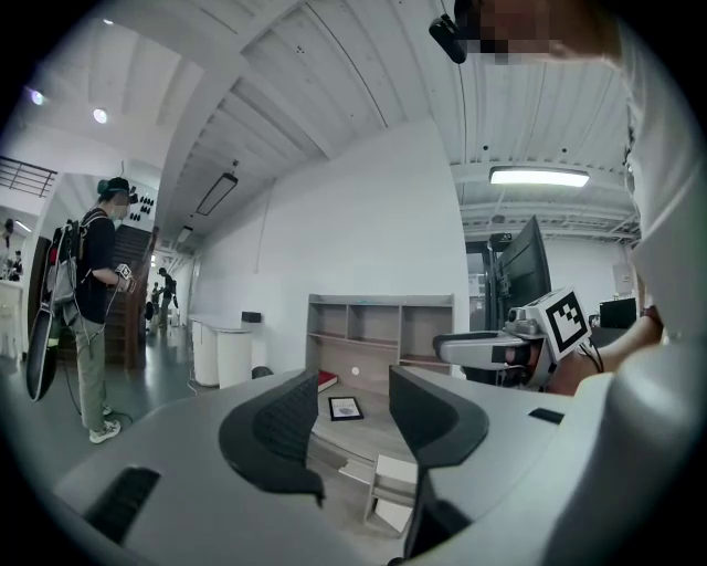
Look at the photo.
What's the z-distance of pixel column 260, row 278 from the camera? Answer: Approximately 1.7m.
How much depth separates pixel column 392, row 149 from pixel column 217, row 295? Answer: 1.2m farther.
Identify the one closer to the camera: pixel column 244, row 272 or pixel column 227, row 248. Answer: I'd say pixel column 244, row 272.
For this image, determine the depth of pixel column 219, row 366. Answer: Roughly 1.0m.
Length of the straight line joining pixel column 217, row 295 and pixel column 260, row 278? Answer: approx 1.5m
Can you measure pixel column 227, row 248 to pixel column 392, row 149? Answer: roughly 2.9m
